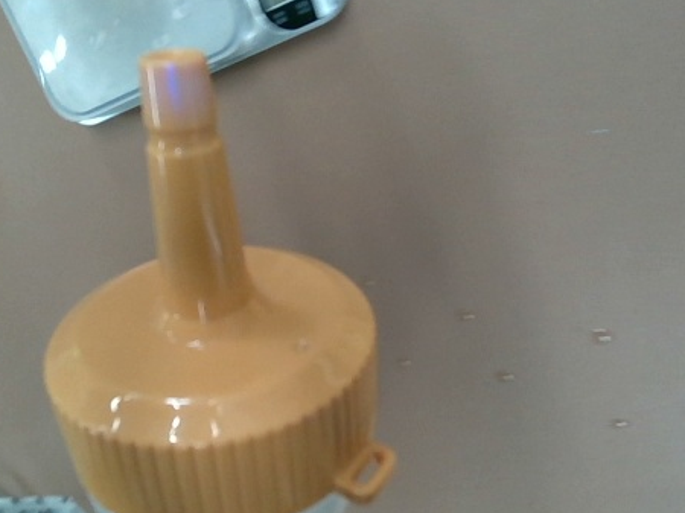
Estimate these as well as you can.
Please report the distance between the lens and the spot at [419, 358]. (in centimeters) 42.5
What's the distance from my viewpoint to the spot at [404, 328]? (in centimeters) 41.9
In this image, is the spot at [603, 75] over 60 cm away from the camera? nope
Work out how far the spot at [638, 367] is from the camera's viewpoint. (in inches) 15.4
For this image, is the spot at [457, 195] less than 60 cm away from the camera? yep
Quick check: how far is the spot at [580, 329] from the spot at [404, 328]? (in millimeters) 114
